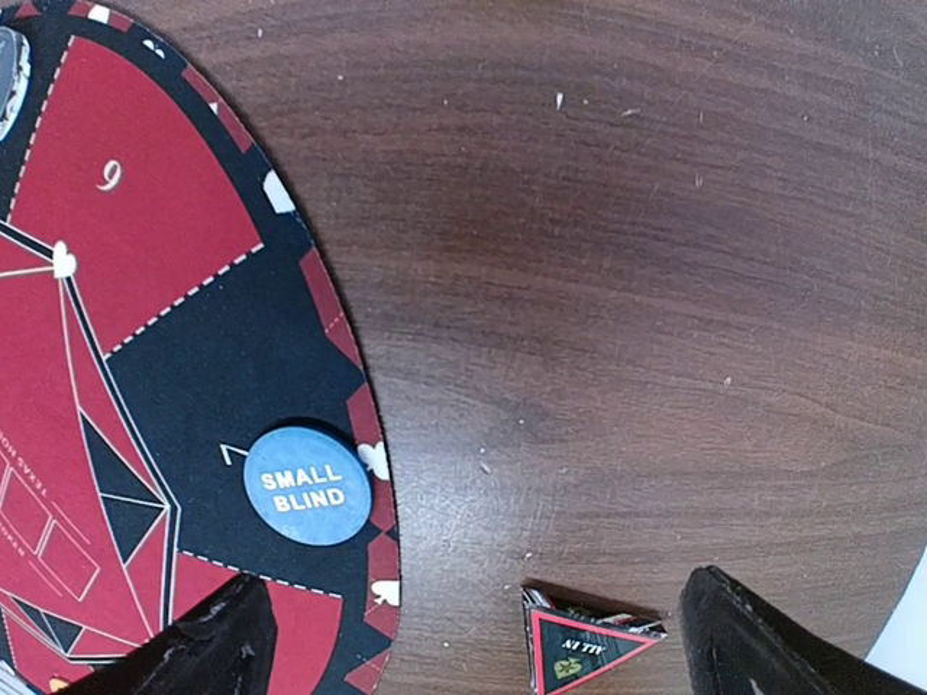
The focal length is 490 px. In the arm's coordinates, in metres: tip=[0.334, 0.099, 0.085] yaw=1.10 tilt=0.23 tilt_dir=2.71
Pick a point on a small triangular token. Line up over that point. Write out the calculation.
Small triangular token: at (577, 643)
Going straight down, the gripper lands at: (478, 463)
Error right in the picture ≈ 0.039 m
Error up in the picture ≈ -0.082 m
Picture right, in the arm's axes = (cos(yaw), sin(yaw)) = (cos(1.10), sin(1.10)) = (0.454, 0.891)
Picture up, in the arm's axes = (-sin(yaw), cos(yaw)) = (-0.891, 0.454)
Move = error right × picture right + error up × picture up = 0.039 × (0.454, 0.891) + (-0.082) × (-0.891, 0.454) = (0.091, -0.002) m
Target = tip + move = (0.334, 0.099) + (0.091, -0.002) = (0.425, 0.097) m
Distance to move = √(0.091² + (-0.002)²) = 0.091 m
Lined up to begin with (within 0.02 m)? 0.091 ≥ 0.02, so no
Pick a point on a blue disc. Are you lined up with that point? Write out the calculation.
Blue disc: at (307, 484)
Going straight down, the gripper lands at: (478, 463)
Error right in the picture ≈ -0.061 m
Error up in the picture ≈ -0.006 m
Picture right, in the arm's axes = (cos(yaw), sin(yaw)) = (cos(1.10), sin(1.10)) = (0.454, 0.891)
Picture up, in the arm's axes = (-sin(yaw), cos(yaw)) = (-0.891, 0.454)
Move = error right × picture right + error up × picture up = -0.061 × (0.454, 0.891) + (-0.006) × (-0.891, 0.454) = (-0.022, -0.057) m
Target = tip + move = (0.334, 0.099) + (-0.022, -0.057) = (0.312, 0.042) m
Distance to move = √((-0.022)² + (-0.057)²) = 0.061 m
Lined up (within 0.02 m)? 0.061 ≥ 0.02, so no
